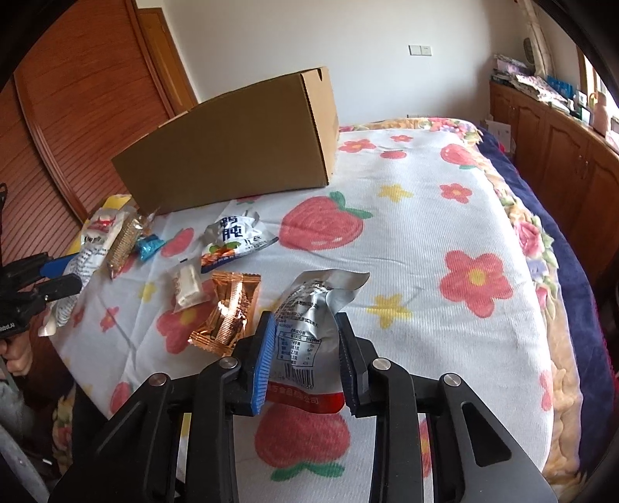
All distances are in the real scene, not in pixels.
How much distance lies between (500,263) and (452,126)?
43.47 inches

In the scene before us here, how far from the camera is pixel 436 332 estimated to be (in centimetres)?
11.4

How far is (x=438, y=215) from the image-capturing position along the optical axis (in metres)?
0.18

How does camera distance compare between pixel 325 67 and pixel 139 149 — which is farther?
pixel 325 67

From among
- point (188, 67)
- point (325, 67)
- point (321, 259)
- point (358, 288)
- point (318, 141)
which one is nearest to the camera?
point (358, 288)

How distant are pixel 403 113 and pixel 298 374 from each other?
2.02 m

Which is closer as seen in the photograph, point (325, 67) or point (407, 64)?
point (325, 67)

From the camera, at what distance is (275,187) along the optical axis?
0.26 metres

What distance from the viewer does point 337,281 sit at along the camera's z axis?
0.395 ft

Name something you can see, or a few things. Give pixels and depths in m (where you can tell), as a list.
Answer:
- silver snack pouch (310, 329): 0.105 m
- wooden wardrobe (77, 116)
- orange packet (228, 313): 0.136 m
- white bar (188, 288): 0.168 m
- silver-blue pouch (232, 240): 0.191 m
- strawberry-and-flower blanket (426, 252): 0.155 m

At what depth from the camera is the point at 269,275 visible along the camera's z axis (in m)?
0.18

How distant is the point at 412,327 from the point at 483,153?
3.306 ft

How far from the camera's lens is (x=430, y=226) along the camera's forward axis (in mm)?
171

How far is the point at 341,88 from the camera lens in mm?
1497

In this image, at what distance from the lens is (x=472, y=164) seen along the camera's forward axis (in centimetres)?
22.3

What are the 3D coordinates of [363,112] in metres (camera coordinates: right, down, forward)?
(0.475, -1.151, 1.615)

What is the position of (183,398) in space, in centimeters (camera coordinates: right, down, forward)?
(-4.0, 4.7, 6.1)

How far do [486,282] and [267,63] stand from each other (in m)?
2.05
